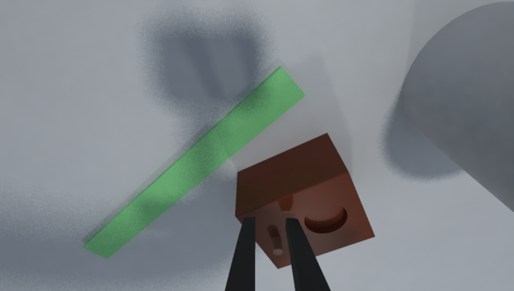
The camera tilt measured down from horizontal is 58 deg.
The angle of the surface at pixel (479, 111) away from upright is 0 deg.
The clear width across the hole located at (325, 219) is 2 cm.
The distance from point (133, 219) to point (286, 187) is 12 cm.
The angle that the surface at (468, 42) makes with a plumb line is 0 deg.
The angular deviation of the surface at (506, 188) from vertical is 1 deg.
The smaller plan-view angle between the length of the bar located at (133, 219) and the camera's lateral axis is 43 deg.
